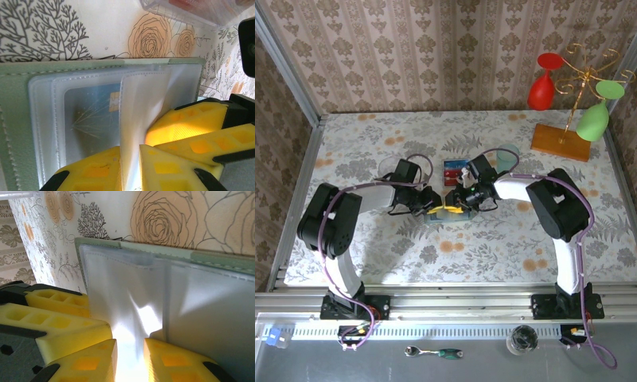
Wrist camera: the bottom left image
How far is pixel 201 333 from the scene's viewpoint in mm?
68

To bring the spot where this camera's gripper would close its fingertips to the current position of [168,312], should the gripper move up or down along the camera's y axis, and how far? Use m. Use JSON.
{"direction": "up", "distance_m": 0.022}

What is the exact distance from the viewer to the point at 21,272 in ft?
1.747

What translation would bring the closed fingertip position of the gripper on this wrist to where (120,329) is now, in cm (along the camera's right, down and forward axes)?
(-0.7, -0.3, 2.5)

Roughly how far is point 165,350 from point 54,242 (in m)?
0.193

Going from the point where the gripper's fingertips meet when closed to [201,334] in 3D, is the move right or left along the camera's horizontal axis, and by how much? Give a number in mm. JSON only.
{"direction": "right", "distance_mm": 31}

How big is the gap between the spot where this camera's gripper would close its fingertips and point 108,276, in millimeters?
52

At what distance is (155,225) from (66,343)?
7.1 cm

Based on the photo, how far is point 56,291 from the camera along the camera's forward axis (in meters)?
0.123

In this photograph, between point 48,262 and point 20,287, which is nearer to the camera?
point 20,287

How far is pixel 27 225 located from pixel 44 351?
320 mm

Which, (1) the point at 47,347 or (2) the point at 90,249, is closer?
(1) the point at 47,347

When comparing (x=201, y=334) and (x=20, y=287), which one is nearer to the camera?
(x=201, y=334)

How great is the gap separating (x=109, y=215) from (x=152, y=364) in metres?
0.083

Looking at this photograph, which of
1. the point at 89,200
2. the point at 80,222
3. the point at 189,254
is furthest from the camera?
the point at 80,222

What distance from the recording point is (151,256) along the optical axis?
76 millimetres

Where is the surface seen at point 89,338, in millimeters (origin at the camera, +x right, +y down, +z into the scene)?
(-22, 29, 86)

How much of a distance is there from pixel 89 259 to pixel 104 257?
0.024m

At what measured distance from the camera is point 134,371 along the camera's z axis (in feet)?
0.406

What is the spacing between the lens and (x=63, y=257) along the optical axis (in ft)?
0.624

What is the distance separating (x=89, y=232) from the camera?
0.392ft

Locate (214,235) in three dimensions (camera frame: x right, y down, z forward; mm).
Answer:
(29, -18, 53)

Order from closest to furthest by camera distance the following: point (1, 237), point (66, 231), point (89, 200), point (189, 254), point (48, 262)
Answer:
point (189, 254), point (89, 200), point (66, 231), point (48, 262), point (1, 237)

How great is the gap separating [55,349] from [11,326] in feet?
0.082

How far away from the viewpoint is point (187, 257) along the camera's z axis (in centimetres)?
6.2

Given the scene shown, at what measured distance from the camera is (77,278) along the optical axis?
177mm

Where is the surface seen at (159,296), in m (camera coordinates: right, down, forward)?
(0.016, 0.005, 0.079)
